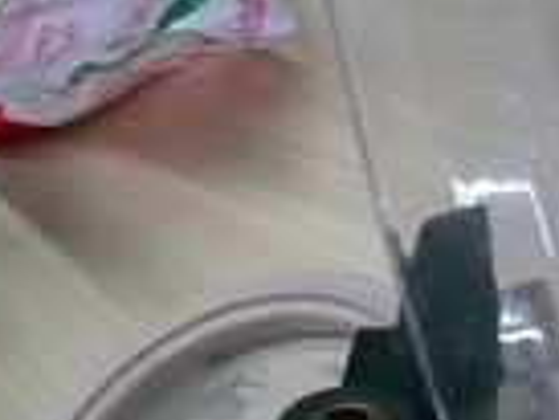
The z-distance from the camera to the point at (x=238, y=108) is 391 mm.
The estimated depth of the point at (x=299, y=161) from the camera is 344 mm.
The distance from the camera to the point at (x=193, y=108) is 406 mm.
The vector from the point at (x=271, y=218) to the point at (x=238, y=108) has a length of 80 mm.
Straight-line distance, the point at (x=299, y=161) to the point at (x=324, y=22): 98 mm.
The camera is separated from the point at (x=267, y=369) by 161 mm.
Measured from the camera, the farther of the point at (x=271, y=99) and the point at (x=271, y=218) is the point at (x=271, y=99).
